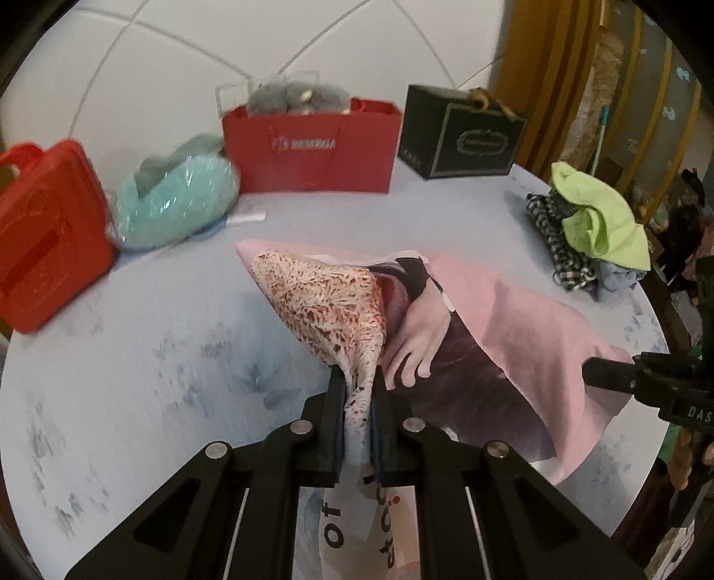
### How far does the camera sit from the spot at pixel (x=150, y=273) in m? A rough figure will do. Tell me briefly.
I'd say 0.33 m.

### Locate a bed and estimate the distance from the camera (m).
This photo doesn't show any bed.

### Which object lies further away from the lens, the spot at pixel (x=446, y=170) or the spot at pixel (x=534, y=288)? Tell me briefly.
I think the spot at pixel (x=446, y=170).

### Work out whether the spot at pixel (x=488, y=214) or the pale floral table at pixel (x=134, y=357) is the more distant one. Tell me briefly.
The spot at pixel (x=488, y=214) is farther.

